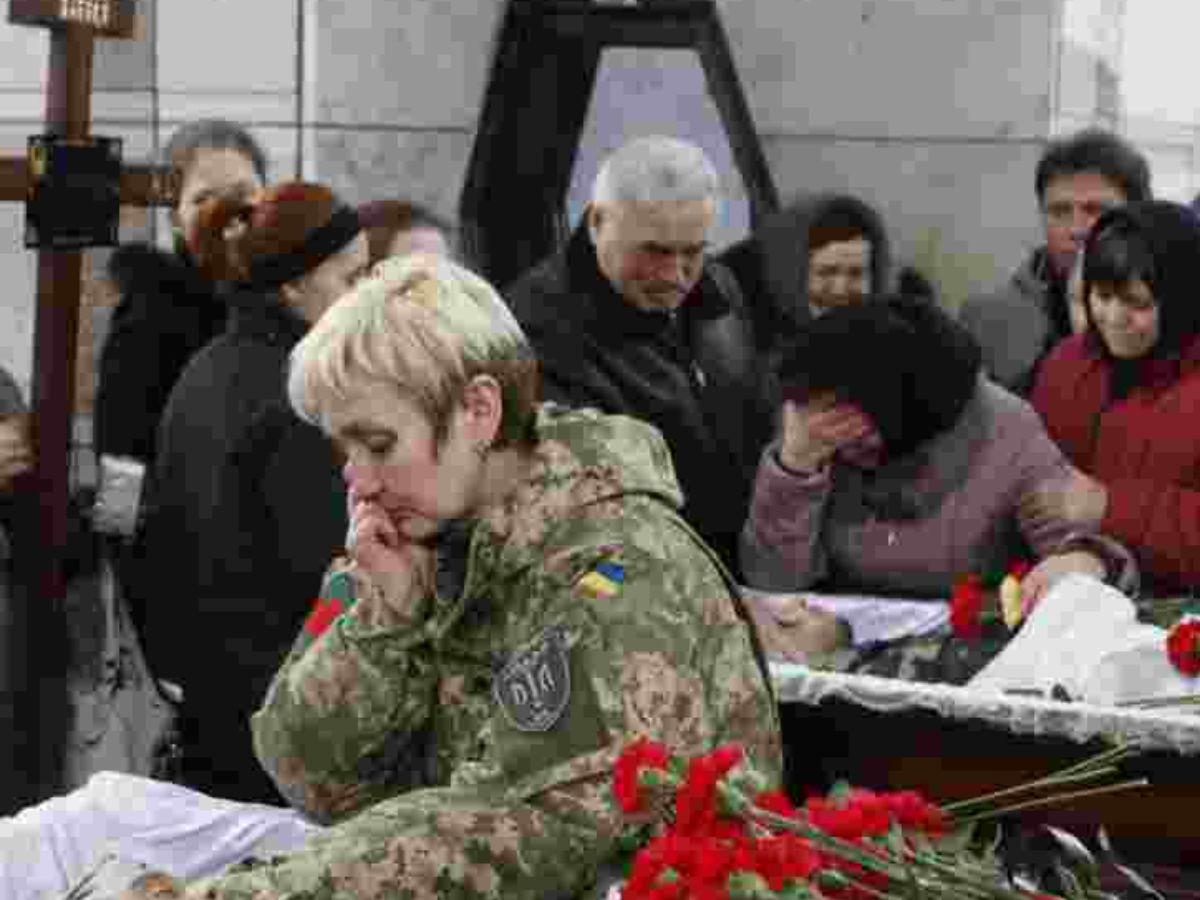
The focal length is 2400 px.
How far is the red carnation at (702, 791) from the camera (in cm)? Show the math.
Edge pixels: (707, 753), (707, 830)
Physical span ≈ 7.2 cm
Apparent span = 830 − 753 = 77 px
Depth = focal length × physical span / apparent span = 2400 × 7.2 / 77 = 224.4 cm
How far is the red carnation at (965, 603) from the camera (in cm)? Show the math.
Edge pixels: (971, 575), (961, 637)
Physical span ≈ 11.3 cm
Apparent span = √((971 − 961)² + (637 − 575)²) = 63 px
Depth = focal length × physical span / apparent span = 2400 × 11.3 / 63 = 430.5 cm
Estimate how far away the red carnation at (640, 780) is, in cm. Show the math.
Edge pixels: (640, 738), (640, 812)
Physical span ≈ 7.1 cm
Apparent span = 812 − 738 = 74 px
Depth = focal length × physical span / apparent span = 2400 × 7.1 / 74 = 230.3 cm
